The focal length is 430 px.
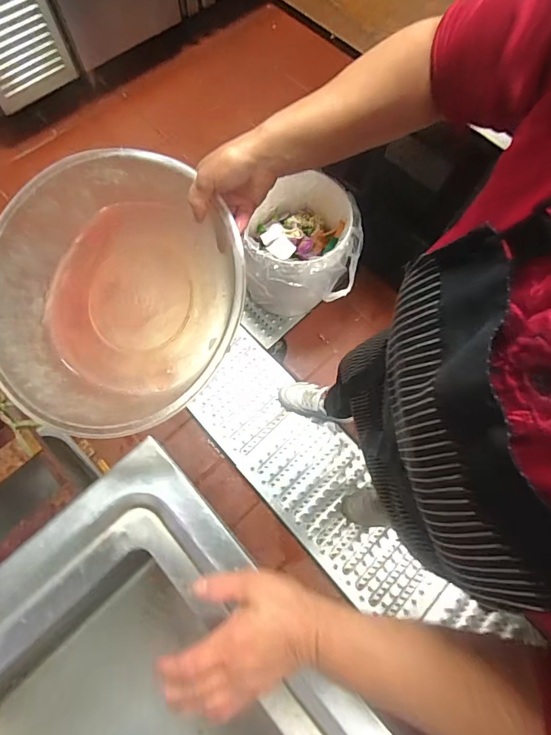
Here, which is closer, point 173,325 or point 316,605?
point 316,605

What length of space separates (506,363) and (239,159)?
0.283 m

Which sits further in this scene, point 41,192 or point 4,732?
point 4,732

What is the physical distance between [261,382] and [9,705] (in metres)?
0.835

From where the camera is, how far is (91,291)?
1.681 ft

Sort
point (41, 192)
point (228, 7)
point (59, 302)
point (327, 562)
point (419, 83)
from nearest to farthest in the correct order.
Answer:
1. point (419, 83)
2. point (41, 192)
3. point (59, 302)
4. point (327, 562)
5. point (228, 7)

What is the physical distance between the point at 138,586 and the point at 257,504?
56.6cm

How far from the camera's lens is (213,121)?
5.886 ft

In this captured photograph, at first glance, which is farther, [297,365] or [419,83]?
[297,365]

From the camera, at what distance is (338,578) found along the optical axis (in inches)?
45.07

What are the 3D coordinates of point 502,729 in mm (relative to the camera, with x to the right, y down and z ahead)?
(137, 214, 301)

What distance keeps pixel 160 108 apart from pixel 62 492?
1.634 meters

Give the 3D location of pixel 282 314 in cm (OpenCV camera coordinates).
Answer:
(1.6, -18.2, 134.2)

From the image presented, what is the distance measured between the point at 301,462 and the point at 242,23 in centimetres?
170.0

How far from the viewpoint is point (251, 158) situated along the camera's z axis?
1.232 feet

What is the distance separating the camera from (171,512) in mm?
465

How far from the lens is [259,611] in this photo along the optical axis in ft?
1.214

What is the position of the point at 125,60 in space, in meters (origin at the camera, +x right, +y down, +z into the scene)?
(-0.563, -1.153, 1.454)

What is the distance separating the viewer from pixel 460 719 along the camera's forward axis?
0.314m

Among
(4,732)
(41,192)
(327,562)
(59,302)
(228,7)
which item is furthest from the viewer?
(228,7)

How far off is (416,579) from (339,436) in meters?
0.374

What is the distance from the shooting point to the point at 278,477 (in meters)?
1.200

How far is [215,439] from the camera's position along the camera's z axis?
122.1 centimetres
